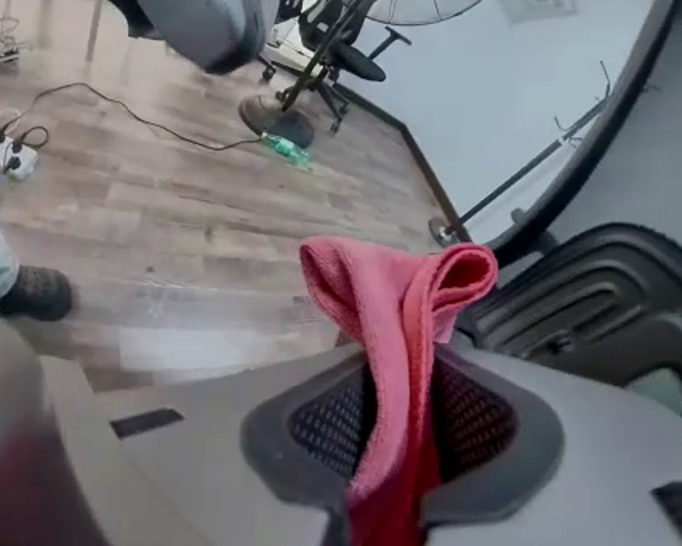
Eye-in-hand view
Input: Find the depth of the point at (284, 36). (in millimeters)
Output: Estimated at 1430 mm.
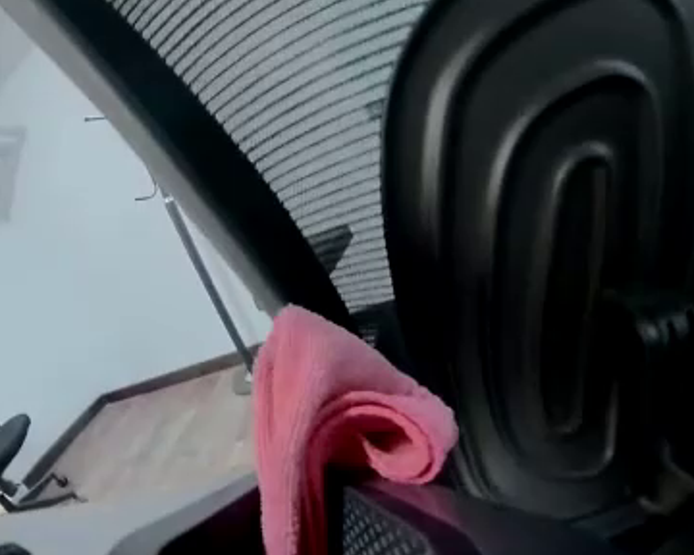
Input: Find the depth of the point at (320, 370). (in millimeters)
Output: Estimated at 86 mm.
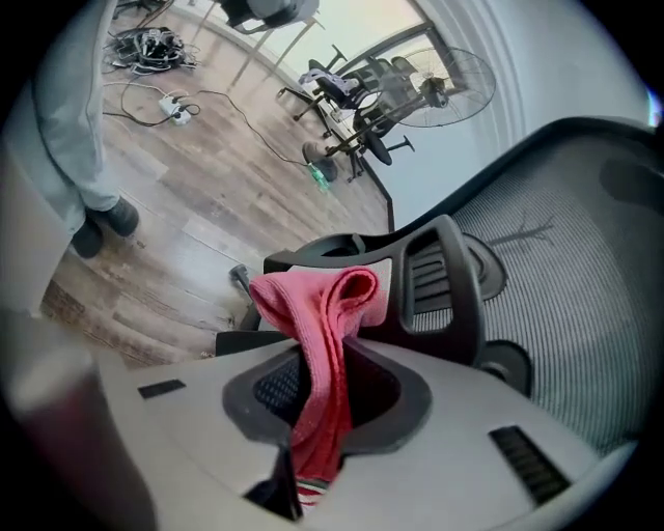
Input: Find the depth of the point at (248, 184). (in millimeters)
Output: Estimated at 725 mm.
